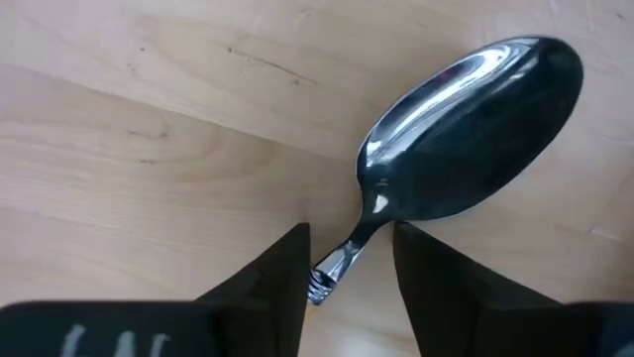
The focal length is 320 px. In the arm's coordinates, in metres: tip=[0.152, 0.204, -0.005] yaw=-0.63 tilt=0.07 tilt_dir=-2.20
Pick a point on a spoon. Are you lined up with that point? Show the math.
Spoon: at (466, 124)
Going straight down, the gripper lands at: (349, 234)
Error right in the image ≈ 0.029 m
Error up in the image ≈ 0.041 m
Image right, in the arm's axes = (cos(yaw), sin(yaw)) = (cos(-0.63), sin(-0.63)) = (0.808, -0.589)
Image up, in the arm's axes = (-sin(yaw), cos(yaw)) = (0.589, 0.808)
Move = error right * image right + error up * image up = 0.029 * (0.808, -0.589) + 0.041 * (0.589, 0.808) = (0.048, 0.016) m
New position = tip + move = (0.152, 0.204) + (0.048, 0.016) = (0.200, 0.220) m
Distance to move = sqrt(0.048^2 + 0.016^2) = 0.051 m
Lined up (within 0.02 m)? 0.051 >= 0.02, so no
